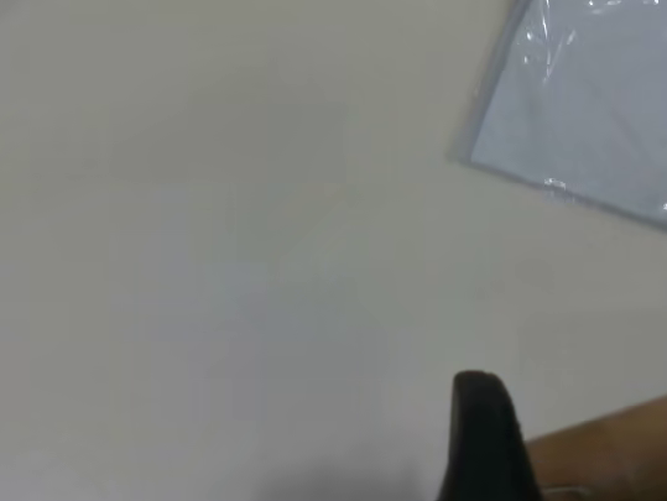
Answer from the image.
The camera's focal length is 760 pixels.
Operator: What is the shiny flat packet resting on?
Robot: It is lying on a plain, pale surface.
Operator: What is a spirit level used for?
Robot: It is used to check whether a surface is level or upright.
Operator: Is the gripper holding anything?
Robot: No, nothing can be seen held by the dark gripper finger.
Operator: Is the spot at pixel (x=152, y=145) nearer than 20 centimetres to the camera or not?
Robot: no
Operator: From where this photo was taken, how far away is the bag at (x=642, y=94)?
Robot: 59.0 centimetres
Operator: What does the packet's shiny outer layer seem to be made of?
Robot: Clear plastic
